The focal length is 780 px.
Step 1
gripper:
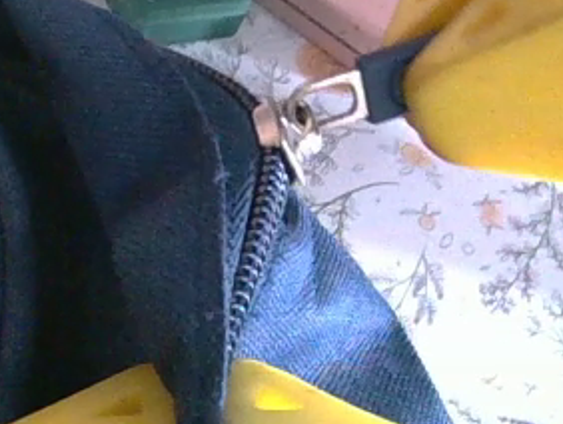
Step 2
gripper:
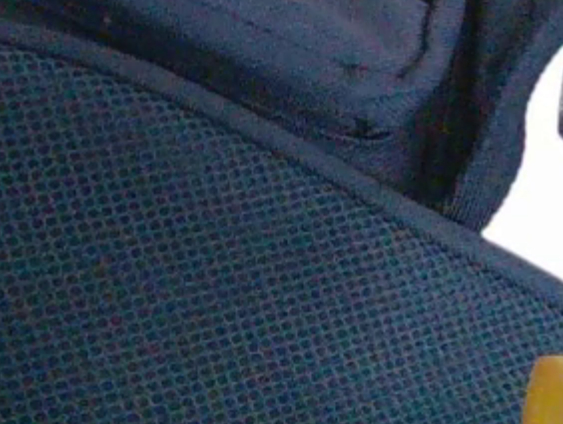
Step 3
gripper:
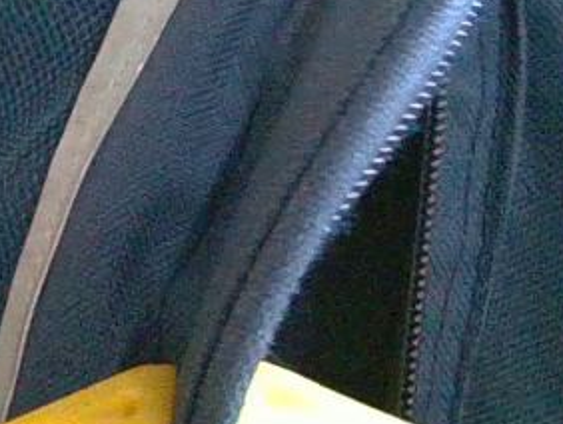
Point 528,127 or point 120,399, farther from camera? point 528,127
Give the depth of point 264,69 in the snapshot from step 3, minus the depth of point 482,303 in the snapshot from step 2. -4.9 cm
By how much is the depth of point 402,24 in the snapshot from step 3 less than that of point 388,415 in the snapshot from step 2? 6.2 cm
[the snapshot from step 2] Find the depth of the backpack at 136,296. ~12.1 cm
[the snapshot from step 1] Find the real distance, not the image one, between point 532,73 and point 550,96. ~0.4 cm
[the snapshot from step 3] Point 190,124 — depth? ~11.1 cm
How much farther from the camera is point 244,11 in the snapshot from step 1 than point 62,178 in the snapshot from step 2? 28.5 cm
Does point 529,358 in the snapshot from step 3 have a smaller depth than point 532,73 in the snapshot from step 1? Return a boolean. false
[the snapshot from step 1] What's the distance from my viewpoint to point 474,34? ~9.9 cm
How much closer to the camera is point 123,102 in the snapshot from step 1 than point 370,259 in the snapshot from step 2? 4.5 cm
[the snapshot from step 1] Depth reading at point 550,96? ~9.6 cm
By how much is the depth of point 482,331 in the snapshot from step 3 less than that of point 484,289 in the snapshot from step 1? 25.4 cm
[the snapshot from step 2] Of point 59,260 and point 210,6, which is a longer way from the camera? point 210,6
